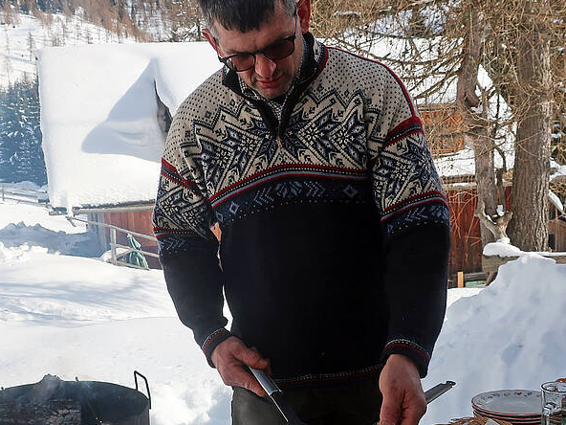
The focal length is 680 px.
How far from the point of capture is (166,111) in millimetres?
12899

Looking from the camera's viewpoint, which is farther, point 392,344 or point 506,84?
point 506,84

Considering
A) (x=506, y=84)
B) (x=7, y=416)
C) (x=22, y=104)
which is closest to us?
(x=7, y=416)

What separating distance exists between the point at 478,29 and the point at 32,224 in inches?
628

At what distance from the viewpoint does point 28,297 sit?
35.9 feet

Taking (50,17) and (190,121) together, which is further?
(50,17)

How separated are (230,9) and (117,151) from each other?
40.6 feet

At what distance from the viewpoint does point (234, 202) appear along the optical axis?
1.36 metres

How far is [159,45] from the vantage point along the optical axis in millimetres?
13668

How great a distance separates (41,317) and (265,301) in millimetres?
9202

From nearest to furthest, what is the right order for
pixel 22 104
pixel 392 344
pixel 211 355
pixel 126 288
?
pixel 392 344 < pixel 211 355 < pixel 126 288 < pixel 22 104

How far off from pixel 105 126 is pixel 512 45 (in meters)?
8.82

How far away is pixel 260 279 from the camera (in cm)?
137

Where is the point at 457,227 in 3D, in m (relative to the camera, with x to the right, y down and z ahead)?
(2.45, 0.21, 9.43)

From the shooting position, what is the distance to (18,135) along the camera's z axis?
20499mm

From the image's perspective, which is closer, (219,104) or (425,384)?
(219,104)

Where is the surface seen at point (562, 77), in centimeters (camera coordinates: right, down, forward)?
(271, -131, 652)

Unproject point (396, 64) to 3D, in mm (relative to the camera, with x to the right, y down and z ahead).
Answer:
(1087, -1417, 6488)

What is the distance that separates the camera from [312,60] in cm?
132

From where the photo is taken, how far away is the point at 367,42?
20.8ft

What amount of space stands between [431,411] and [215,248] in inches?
97.3

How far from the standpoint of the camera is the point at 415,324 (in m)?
1.17

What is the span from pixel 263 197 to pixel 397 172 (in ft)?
0.88
